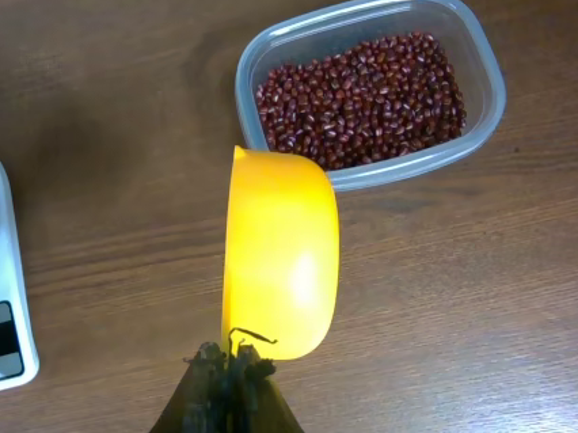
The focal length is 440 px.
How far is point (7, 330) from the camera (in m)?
0.32
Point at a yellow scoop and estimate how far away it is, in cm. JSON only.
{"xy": [282, 213], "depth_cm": 10.0}
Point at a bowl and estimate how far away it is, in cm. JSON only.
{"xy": [319, 34], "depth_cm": 30.0}
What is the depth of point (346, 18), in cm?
29.3
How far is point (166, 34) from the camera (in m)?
0.38
